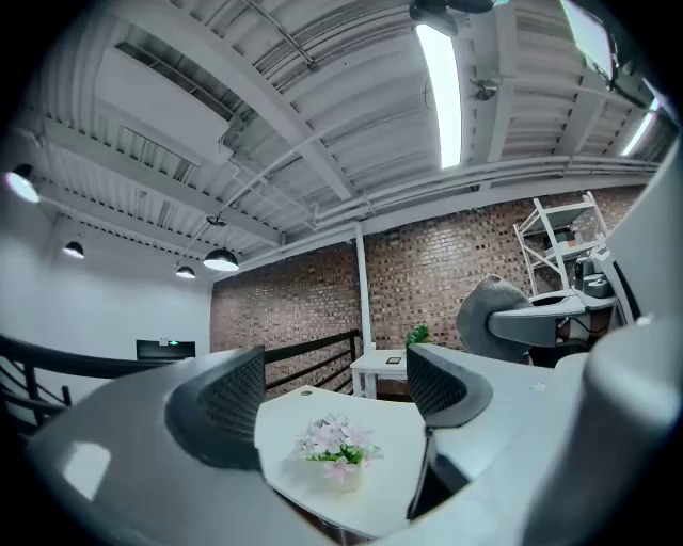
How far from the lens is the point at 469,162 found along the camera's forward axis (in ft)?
5.26

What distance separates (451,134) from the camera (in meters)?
0.87

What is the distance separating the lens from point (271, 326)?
3054 millimetres

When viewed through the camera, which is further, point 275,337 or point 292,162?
point 275,337

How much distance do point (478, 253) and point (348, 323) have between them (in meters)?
1.97

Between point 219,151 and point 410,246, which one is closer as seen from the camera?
point 219,151

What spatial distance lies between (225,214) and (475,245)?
3680mm

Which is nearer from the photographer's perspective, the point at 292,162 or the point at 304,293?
the point at 292,162

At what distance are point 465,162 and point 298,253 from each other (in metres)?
3.15

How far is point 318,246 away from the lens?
2.87 metres

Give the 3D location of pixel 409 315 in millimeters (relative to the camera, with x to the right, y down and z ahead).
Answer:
(852, 575, 1887)

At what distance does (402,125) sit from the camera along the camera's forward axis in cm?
129.4

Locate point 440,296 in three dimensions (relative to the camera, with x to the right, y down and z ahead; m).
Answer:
(1.197, 0.335, 1.756)

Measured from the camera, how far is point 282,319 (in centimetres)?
294.9

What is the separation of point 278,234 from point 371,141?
257.8 centimetres

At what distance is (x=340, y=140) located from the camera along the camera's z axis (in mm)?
1501

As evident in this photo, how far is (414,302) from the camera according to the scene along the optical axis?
1.89m

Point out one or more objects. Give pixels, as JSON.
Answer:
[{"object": "flower pot", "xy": [348, 476]}]
